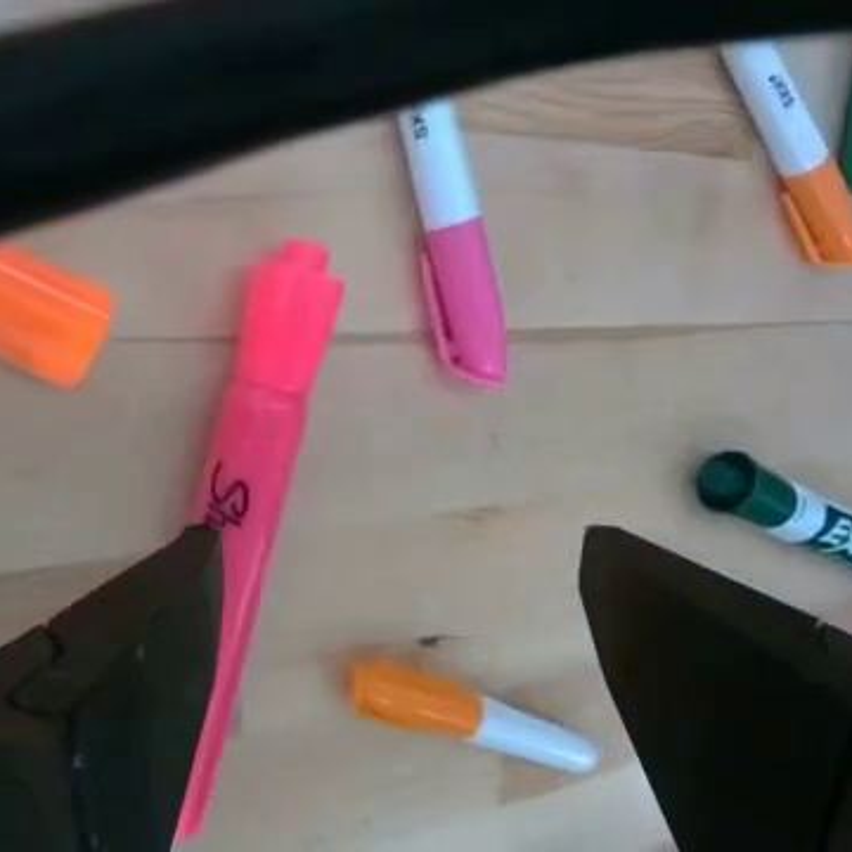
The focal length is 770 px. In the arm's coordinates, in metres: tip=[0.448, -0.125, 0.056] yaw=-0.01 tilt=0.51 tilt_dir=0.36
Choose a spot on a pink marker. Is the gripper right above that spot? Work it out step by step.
Pink marker: pixel (247, 495)
Where the gripper would land: (284, 495)
Gap right in the image ≈ -0.007 m
Gap up in the image ≈ 0.001 m
Image right, in the arm's axes = (cos(yaw), sin(yaw)) = (cos(-0.01), sin(-0.01)) = (1.000, -0.010)
Image up, in the arm's axes = (-sin(yaw), cos(yaw)) = (0.010, 1.000)
Move = gap right * image right + gap up * image up = -0.007 * (1.000, -0.010) + 0.001 * (0.010, 1.000) = (-0.007, 0.001) m
New position = tip + move = (0.448, -0.125) + (-0.007, 0.001) = (0.441, -0.124) m
Distance to move = sqrt((-0.007)^2 + 0.001^2) = 0.007 m
Lined up (within 0.02 m)? 0.007 < 0.02, so yes
